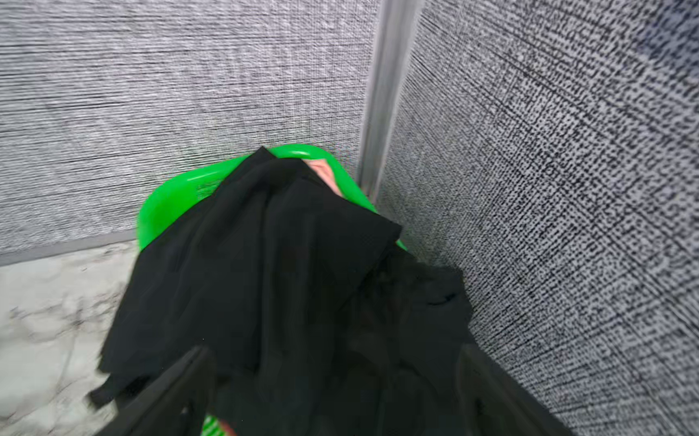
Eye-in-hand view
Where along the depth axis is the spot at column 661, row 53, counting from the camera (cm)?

15.6 cm.

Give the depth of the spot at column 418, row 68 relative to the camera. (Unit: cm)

34.0 cm.

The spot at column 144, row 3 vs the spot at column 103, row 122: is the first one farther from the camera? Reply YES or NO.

NO.

